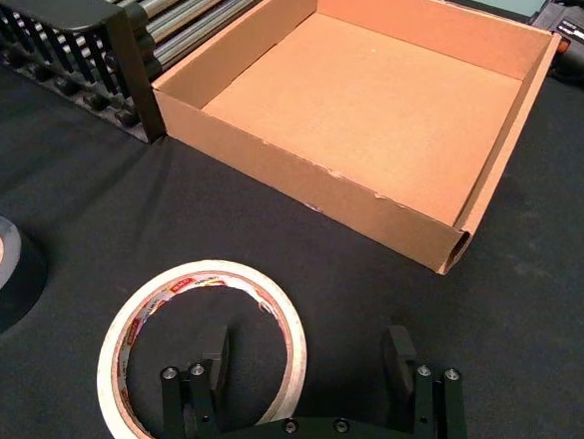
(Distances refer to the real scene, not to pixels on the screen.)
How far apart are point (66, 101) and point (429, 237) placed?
10.73 inches

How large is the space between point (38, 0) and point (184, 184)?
12.0 cm

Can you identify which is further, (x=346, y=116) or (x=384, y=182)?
(x=346, y=116)

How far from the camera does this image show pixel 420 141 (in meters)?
0.26

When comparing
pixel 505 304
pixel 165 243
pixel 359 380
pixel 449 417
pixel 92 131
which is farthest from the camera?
pixel 92 131

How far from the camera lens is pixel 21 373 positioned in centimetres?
17.8

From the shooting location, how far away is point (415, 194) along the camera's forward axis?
236mm

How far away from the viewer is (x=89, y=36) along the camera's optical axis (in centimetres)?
20.7

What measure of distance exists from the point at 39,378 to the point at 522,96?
30.7 centimetres

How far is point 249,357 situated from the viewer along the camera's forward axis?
0.18 metres

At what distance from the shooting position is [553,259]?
210 mm

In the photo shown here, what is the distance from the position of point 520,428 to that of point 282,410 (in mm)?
101

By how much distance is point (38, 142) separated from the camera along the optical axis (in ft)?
0.87

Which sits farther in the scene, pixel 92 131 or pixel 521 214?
pixel 92 131

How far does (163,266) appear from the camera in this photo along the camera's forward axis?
8.22 inches

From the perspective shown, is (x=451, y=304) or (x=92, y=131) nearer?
(x=451, y=304)

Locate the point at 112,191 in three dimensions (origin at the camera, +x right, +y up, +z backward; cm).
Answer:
(-11.0, 1.7, -24.0)

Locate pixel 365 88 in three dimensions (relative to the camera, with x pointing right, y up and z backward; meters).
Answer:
(0.055, 0.098, -0.295)

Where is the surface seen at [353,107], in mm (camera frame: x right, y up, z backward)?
(44, 80, -281)

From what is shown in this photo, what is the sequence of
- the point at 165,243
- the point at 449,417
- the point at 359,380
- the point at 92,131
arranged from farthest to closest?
the point at 92,131
the point at 165,243
the point at 359,380
the point at 449,417

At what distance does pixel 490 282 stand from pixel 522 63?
0.617 feet

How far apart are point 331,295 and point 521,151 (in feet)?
0.54

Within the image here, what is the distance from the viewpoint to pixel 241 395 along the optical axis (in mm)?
172
